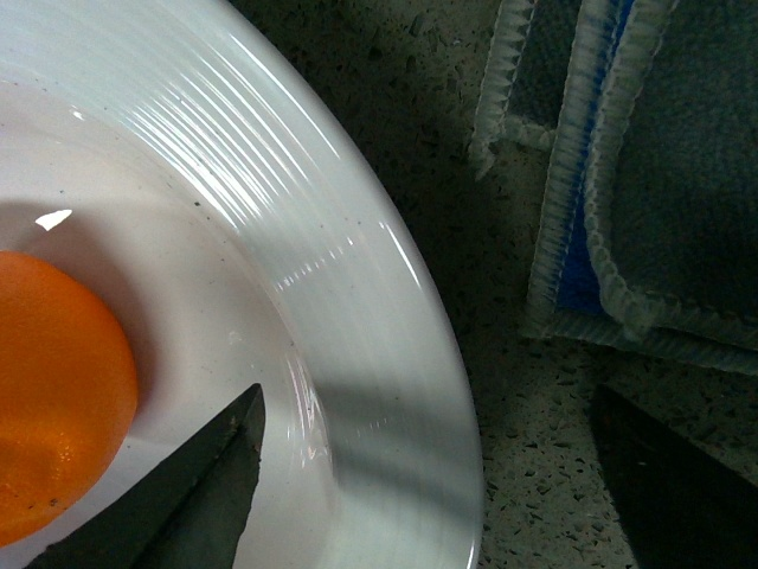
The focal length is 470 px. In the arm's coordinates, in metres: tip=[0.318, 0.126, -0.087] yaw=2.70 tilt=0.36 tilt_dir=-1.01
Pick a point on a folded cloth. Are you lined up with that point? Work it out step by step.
Folded cloth: pixel (663, 178)
Spot straight below the gripper: (416, 396)
Offset right in the image ≈ 0.039 m
Offset up in the image ≈ 0.046 m
Image right, in the arm's axes = (cos(yaw), sin(yaw)) = (cos(2.70), sin(2.70)) = (-0.904, 0.427)
Image up, in the arm's axes = (-sin(yaw), cos(yaw)) = (-0.427, -0.904)
Move = offset right * image right + offset up * image up = 0.039 * (-0.904, 0.427) + 0.046 * (-0.427, -0.904) = (-0.055, -0.025) m
Target = tip + move = (0.318, 0.126) + (-0.055, -0.025) = (0.263, 0.101) m
Length of the move = sqrt((-0.055)^2 + (-0.025)^2) = 0.060 m
Lined up (within 0.02 m)? 0.060 >= 0.02, so no
